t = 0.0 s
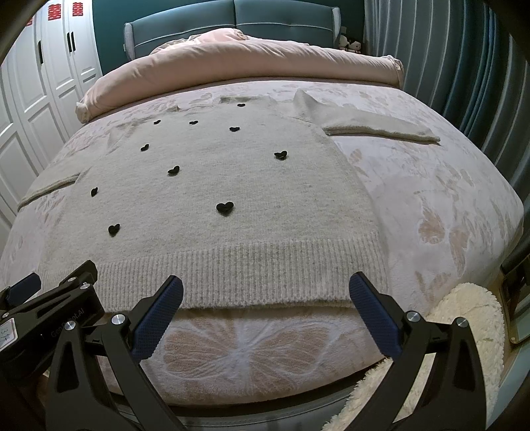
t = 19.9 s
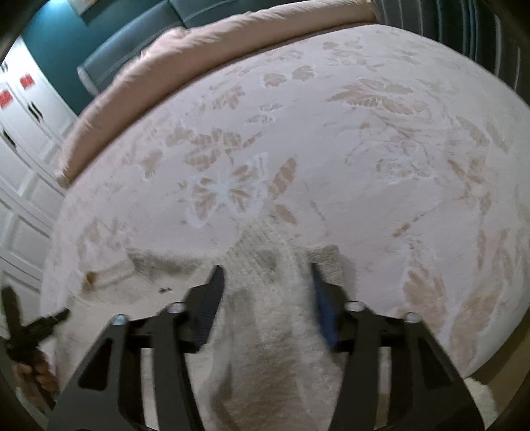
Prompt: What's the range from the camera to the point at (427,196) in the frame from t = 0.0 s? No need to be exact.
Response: 240 mm.

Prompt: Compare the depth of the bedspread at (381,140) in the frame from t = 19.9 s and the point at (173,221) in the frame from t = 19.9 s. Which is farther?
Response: The point at (173,221) in the frame from t = 19.9 s.

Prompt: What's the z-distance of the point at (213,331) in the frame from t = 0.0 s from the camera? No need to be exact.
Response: 144 mm.

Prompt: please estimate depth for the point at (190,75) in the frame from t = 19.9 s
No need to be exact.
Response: 567 mm.

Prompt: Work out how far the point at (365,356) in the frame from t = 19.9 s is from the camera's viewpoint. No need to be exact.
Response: 48 mm.

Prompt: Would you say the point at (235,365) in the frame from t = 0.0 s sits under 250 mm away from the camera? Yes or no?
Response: Yes.

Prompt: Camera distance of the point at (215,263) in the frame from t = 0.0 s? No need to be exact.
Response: 178 mm.

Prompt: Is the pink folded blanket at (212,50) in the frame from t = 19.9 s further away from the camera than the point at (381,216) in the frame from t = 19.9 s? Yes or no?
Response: Yes.

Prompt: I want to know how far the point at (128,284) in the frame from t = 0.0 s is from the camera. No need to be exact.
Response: 154 mm.

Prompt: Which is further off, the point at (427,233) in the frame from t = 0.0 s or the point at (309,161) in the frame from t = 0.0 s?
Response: The point at (309,161) in the frame from t = 0.0 s.

